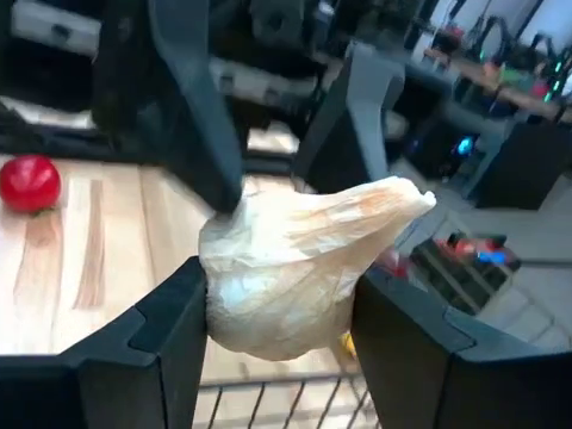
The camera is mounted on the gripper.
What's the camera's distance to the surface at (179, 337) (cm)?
About 6.9 cm
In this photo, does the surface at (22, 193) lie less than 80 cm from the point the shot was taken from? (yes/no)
Yes
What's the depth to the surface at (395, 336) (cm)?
About 7.9 cm
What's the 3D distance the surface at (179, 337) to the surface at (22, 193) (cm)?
About 45.1 cm
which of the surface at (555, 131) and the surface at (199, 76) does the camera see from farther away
The surface at (555, 131)
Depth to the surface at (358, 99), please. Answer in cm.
About 14.6 cm
